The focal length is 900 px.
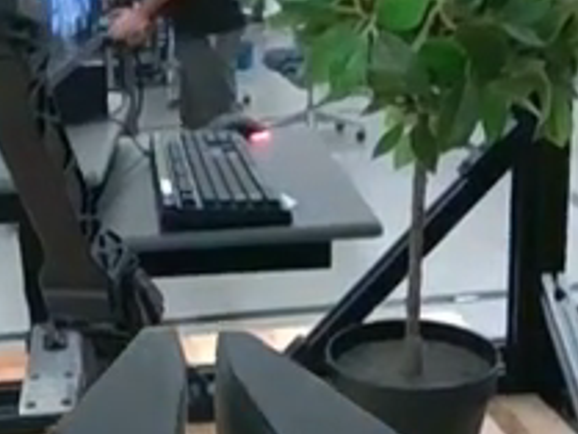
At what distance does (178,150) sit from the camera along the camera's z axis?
1366mm

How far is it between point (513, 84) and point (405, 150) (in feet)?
0.247

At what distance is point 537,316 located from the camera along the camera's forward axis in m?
0.803

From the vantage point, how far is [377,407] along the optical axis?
0.660 metres

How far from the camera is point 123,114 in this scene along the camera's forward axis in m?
1.470

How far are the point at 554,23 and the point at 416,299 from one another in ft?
0.709

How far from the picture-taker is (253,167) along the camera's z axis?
126.8 cm

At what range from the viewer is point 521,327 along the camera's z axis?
31.79 inches

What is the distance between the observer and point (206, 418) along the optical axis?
9.9 centimetres

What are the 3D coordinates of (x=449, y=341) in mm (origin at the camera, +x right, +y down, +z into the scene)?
(119, 97, 734)

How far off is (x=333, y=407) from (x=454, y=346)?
658mm

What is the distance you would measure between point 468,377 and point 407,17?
26.2cm

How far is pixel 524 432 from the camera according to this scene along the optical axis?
0.756m

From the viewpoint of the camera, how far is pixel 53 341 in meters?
0.814

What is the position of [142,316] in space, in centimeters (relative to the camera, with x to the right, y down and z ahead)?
(-12.1, 8.2, 72.6)

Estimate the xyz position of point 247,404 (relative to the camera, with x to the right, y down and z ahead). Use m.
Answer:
(-0.004, 0.018, 0.086)
